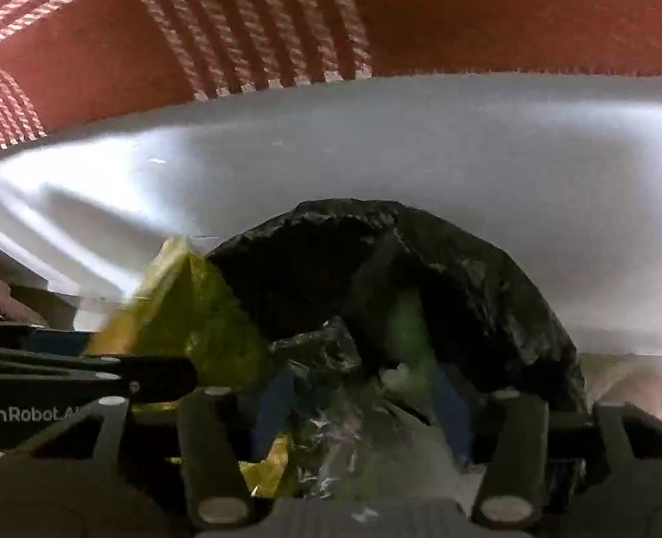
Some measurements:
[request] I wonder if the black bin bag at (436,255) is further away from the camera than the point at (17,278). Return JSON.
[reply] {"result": false}
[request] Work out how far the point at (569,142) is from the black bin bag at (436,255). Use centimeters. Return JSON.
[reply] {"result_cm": 9.1}
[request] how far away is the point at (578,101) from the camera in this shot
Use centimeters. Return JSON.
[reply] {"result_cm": 19.3}
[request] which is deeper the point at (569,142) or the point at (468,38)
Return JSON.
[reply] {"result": "point at (569,142)"}
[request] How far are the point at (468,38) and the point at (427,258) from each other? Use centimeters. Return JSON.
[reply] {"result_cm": 11.1}
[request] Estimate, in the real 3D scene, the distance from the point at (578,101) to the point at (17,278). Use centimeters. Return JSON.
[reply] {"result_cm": 96.5}
